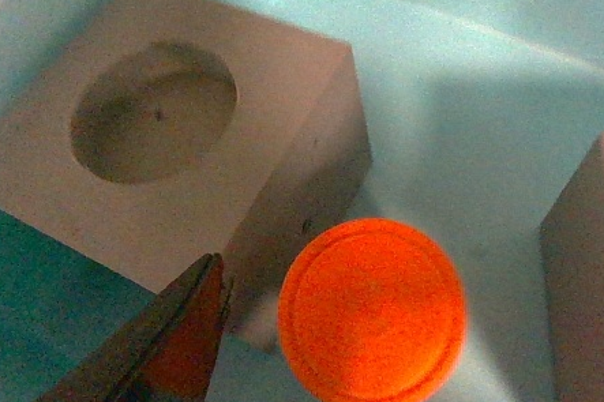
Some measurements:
- Which direction and how far sideways to align the fingertips with the round hollow at pixel <156, 111>? Give it in mm. Roughly is fine. Write numbers in words.
- Eighty millimetres left
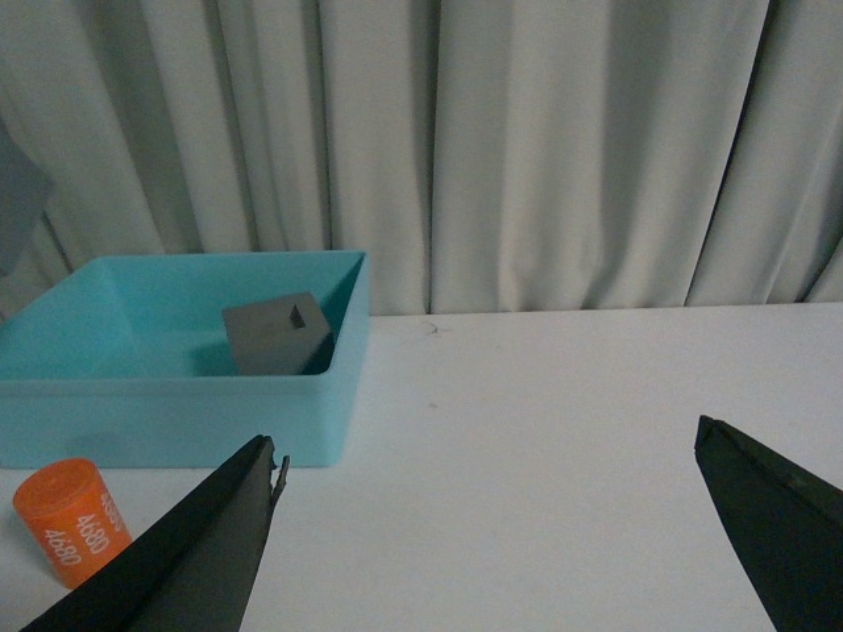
- Which direction and how far sideways to align the fingertips with the orange plastic cylinder? Give it in mm. Roughly is fine. Write numbers in words.
- Two hundred twenty-nine millimetres left
